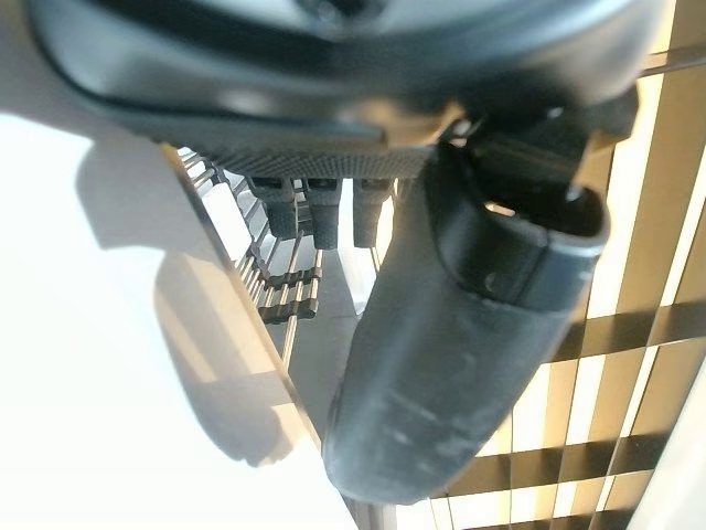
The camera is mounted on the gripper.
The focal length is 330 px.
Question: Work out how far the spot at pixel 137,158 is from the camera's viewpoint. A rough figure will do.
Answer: Approximately 7 cm.

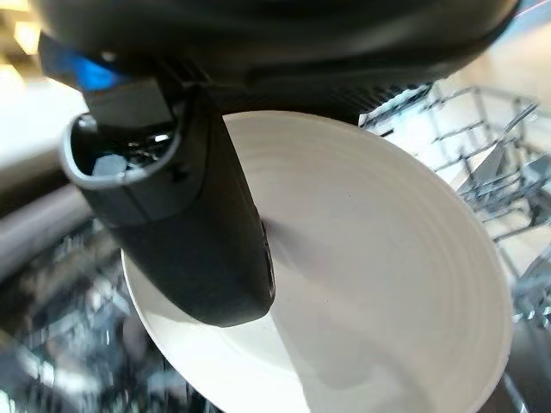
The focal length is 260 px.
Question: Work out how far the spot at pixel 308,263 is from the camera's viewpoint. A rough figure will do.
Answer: Approximately 14 cm.

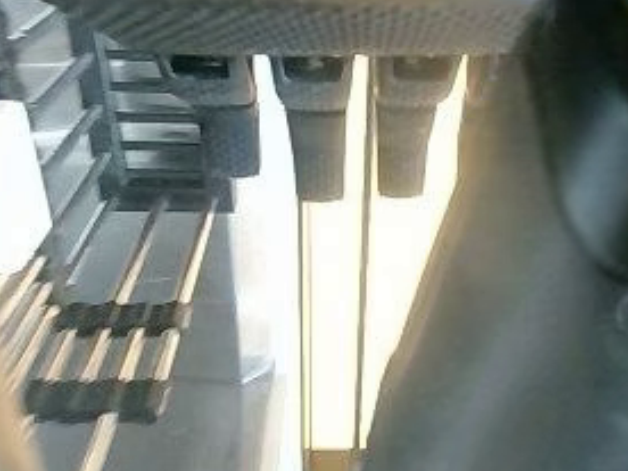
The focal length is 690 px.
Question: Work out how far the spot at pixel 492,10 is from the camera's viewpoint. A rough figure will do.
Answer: Approximately 7 cm.

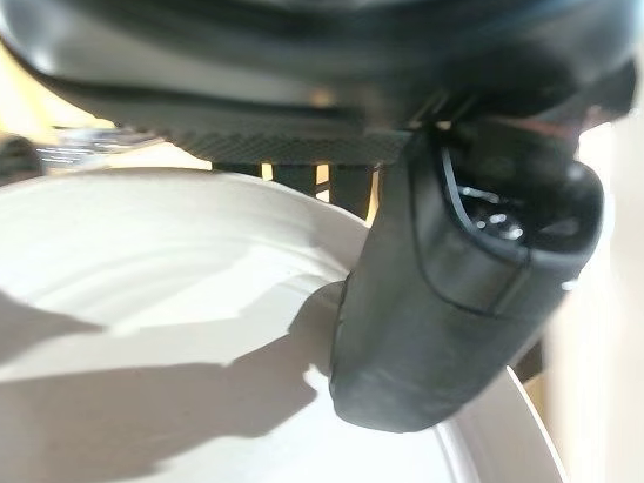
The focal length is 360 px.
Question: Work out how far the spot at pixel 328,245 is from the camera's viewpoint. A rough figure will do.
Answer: Approximately 10 cm.

